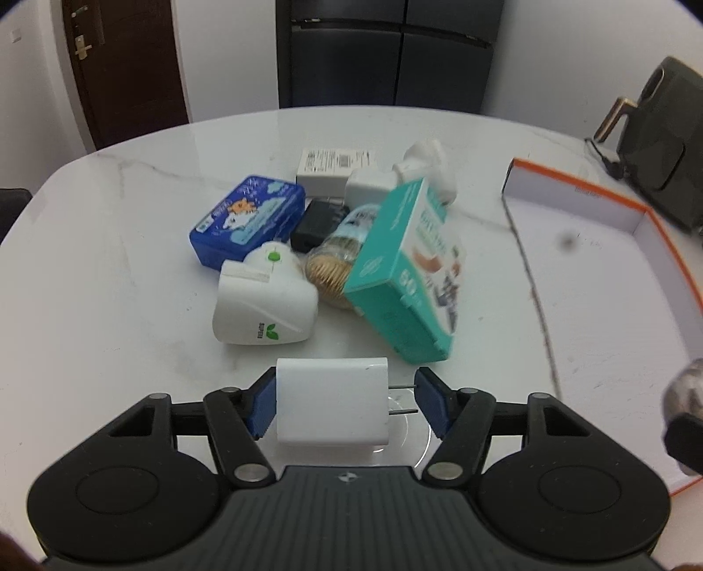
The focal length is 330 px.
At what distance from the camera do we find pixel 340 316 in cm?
21.6

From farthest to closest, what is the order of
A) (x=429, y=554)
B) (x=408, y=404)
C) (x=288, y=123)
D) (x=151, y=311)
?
(x=288, y=123), (x=151, y=311), (x=408, y=404), (x=429, y=554)

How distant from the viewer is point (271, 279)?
0.559 ft

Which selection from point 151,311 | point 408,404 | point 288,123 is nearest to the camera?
point 408,404

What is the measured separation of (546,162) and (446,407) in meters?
0.465

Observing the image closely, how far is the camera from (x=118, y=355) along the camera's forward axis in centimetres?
18.6

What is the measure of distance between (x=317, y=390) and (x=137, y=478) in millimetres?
86

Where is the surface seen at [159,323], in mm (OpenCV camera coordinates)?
(-134, 16, 203)

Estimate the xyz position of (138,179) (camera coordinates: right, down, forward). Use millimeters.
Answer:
(-255, -146, 315)

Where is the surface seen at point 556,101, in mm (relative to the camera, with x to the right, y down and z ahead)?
(701, -683, 804)

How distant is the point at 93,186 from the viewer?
1.021 feet

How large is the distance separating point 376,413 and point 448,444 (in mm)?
61

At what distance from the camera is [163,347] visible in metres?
0.193

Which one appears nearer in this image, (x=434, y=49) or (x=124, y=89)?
(x=434, y=49)

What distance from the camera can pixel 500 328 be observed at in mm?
217

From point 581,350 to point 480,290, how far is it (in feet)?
0.317

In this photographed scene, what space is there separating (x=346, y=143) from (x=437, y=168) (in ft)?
0.501

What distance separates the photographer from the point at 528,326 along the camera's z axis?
0.220m

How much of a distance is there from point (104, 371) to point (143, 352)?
0.114ft

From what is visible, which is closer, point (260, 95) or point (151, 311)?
point (151, 311)

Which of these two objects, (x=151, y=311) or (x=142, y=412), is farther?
(x=151, y=311)

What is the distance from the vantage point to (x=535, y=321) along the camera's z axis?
222 mm

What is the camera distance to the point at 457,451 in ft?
0.221
